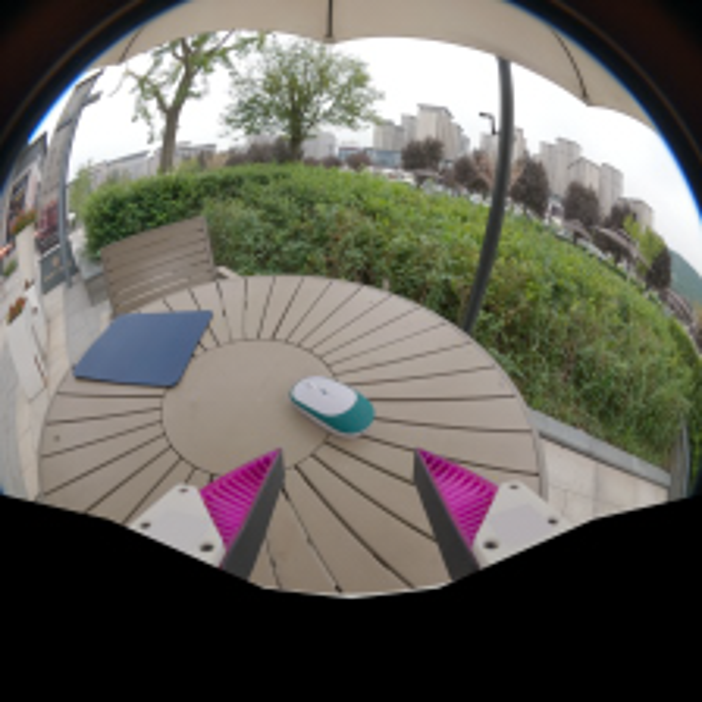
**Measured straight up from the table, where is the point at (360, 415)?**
2.7 cm

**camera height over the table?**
25.0 cm

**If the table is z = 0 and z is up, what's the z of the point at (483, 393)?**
0.0 cm

